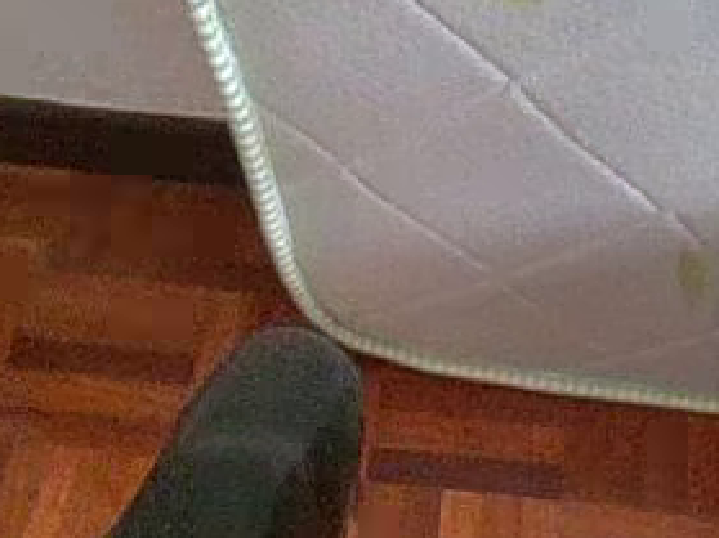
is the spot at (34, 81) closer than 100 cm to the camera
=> Yes
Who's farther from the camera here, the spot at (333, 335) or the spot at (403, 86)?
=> The spot at (333, 335)
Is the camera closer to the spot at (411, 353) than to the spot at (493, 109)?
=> No
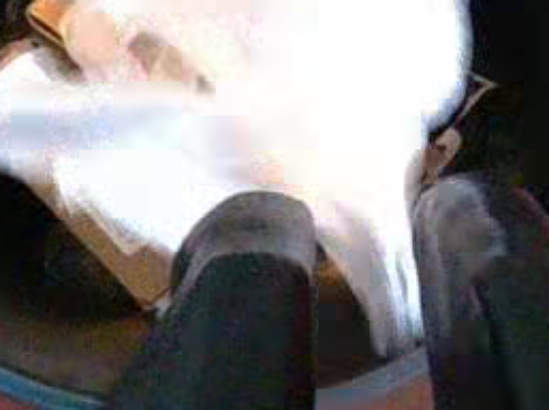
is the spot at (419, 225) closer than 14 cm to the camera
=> Yes
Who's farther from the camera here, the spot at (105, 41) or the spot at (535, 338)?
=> The spot at (105, 41)
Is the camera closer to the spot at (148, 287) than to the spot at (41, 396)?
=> No
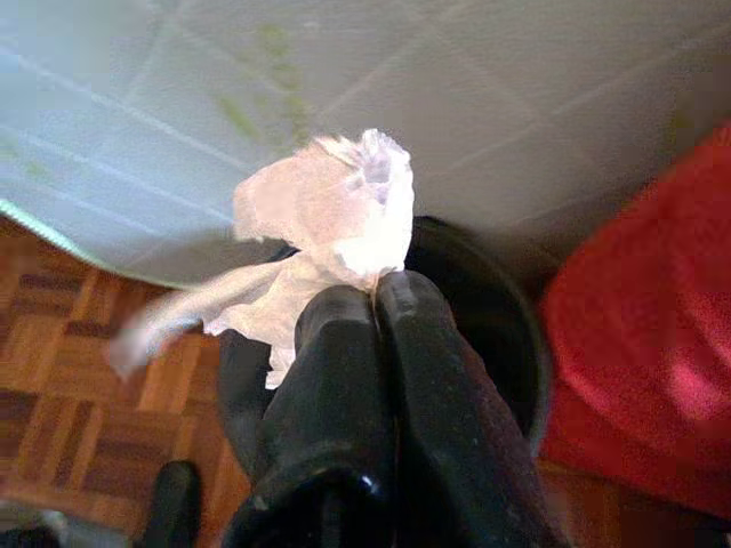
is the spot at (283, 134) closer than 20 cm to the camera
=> No
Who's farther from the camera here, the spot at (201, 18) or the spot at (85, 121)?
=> The spot at (85, 121)
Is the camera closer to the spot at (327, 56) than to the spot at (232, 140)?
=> Yes
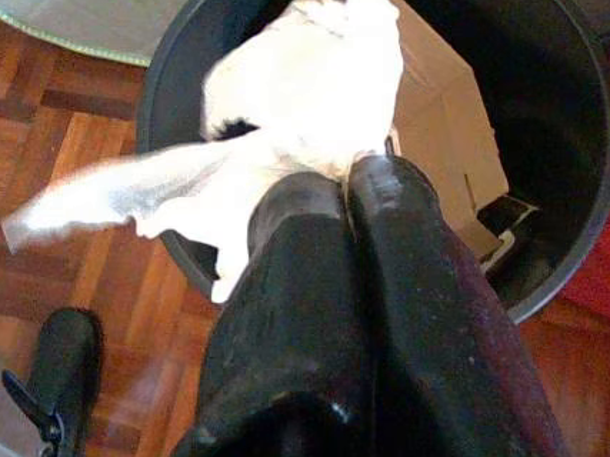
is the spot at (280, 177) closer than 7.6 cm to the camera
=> No
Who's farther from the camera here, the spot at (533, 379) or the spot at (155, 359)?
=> The spot at (155, 359)
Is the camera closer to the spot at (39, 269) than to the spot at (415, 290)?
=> No
